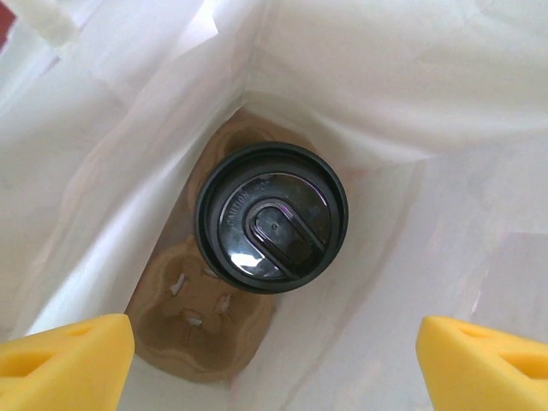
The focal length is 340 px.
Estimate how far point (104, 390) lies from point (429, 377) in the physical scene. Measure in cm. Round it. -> 8 cm.
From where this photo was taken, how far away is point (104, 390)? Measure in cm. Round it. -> 8 cm.
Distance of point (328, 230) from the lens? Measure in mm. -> 181 mm.
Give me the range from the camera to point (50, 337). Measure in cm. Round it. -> 8 cm.
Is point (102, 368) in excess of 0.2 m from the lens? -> No.
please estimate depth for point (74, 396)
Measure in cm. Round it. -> 7 cm.
